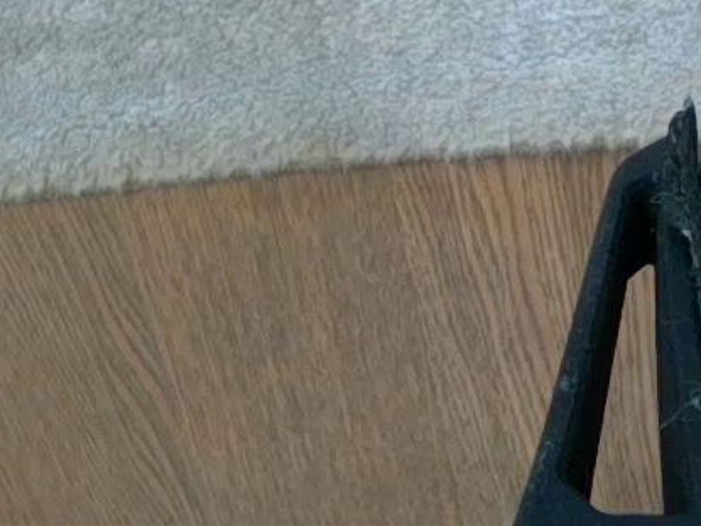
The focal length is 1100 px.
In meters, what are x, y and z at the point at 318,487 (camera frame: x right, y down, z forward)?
(-0.013, 0.113, 0.566)

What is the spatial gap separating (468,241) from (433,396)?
3.31 inches

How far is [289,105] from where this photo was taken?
1.546ft

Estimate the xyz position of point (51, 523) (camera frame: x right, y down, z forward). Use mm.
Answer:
(-149, 135, 617)

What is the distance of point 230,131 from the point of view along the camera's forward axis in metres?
0.483

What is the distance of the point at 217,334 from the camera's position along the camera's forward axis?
541 mm

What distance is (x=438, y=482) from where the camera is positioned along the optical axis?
549mm

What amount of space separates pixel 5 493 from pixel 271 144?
0.256m

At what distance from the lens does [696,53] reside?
40.7 cm

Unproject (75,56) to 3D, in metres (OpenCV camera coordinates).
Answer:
(-0.110, -0.086, 0.488)

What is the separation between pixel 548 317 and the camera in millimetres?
497

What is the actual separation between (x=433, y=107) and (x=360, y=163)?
0.043m

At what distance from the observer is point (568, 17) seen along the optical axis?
41.9 centimetres

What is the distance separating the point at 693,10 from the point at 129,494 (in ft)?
1.230

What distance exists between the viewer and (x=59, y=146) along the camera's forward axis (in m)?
0.508

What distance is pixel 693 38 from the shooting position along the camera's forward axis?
15.97 inches
